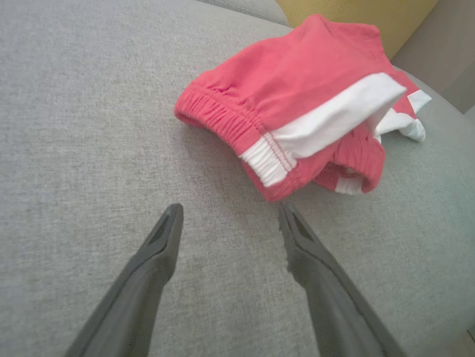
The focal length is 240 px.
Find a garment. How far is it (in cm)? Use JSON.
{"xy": [304, 89], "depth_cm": 11.3}
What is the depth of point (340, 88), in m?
0.115
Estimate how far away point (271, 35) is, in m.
0.311
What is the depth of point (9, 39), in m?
0.149
